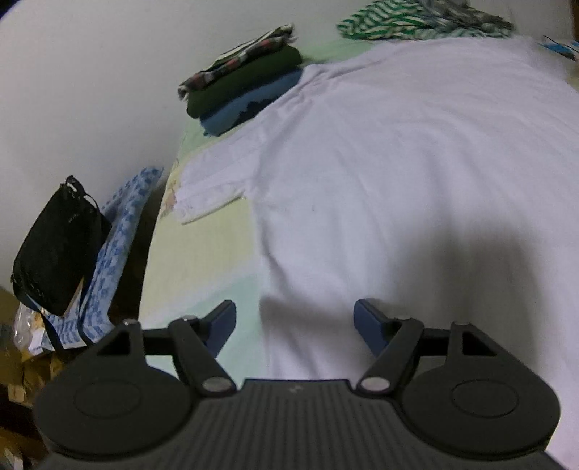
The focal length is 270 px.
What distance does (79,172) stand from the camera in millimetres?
608

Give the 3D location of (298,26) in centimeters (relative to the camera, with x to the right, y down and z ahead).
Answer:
(0.2, -51.7, 49.8)

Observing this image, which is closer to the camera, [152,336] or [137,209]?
[152,336]

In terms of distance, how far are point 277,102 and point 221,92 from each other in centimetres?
9.3

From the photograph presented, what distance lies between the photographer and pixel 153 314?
248mm

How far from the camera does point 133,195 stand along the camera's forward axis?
0.53 m

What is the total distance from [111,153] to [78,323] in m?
0.50

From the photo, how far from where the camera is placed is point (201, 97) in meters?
0.37

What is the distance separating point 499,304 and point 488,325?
0.049 ft

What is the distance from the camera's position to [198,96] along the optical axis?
0.37 m

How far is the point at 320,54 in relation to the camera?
1.728 ft

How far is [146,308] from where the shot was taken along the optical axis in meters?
0.26

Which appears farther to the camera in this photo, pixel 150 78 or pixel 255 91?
pixel 150 78

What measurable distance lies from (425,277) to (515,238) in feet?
0.23

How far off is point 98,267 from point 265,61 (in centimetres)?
47.6

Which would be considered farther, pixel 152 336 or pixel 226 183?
pixel 226 183

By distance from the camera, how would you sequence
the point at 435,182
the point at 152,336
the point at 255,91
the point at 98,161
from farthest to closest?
the point at 98,161, the point at 255,91, the point at 435,182, the point at 152,336

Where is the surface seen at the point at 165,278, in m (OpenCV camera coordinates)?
(-0.147, 0.043, 0.273)

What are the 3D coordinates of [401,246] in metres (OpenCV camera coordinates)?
(0.071, 0.004, 0.176)

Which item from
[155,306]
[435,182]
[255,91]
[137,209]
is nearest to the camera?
[435,182]

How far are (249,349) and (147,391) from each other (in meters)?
0.14

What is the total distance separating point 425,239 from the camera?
6.68 inches

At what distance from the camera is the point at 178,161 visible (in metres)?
0.47
